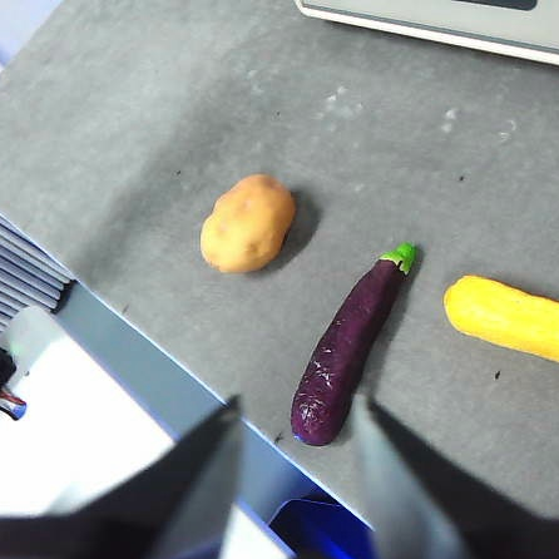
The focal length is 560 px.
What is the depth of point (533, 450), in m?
0.344
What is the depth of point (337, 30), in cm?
58.5
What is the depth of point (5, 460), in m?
0.521
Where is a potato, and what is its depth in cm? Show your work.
Position in the image: (245, 231)
Opposite edges: (221, 271), (274, 179)
Size in pixels = √((274 − 221)² + (271 − 179)²) = 106 px
Physical size ≈ 9.1 cm
Distance from the camera = focal length × physical size / size in pixels = 560 × 9.1 / 106 = 48.1 cm
